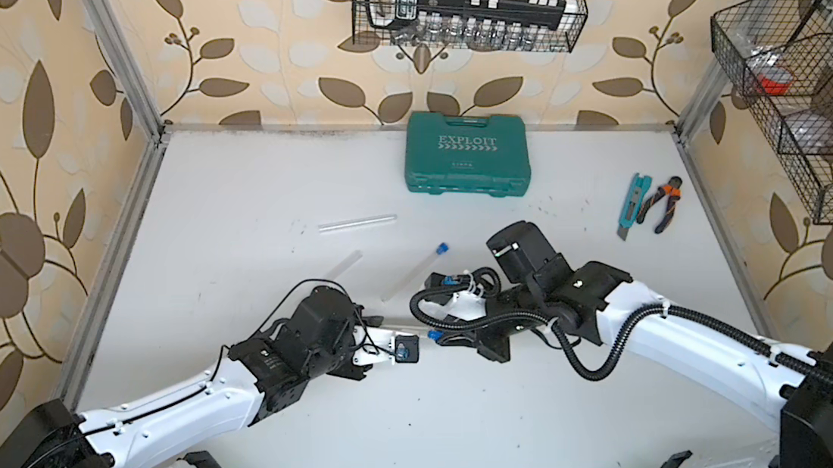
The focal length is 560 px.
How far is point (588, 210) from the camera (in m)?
1.088
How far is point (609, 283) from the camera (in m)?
0.605
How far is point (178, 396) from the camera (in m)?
0.526
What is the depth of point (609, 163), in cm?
116.0
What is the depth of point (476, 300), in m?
0.708
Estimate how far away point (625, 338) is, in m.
0.541
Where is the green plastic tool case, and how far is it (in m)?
(498, 163), 1.110 m
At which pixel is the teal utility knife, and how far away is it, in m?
(638, 188), 1.112 m
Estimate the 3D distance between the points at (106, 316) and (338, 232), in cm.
42.8
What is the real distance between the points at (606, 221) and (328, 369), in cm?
63.6
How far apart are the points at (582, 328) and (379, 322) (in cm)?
33.6
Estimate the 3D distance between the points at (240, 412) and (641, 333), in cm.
40.9
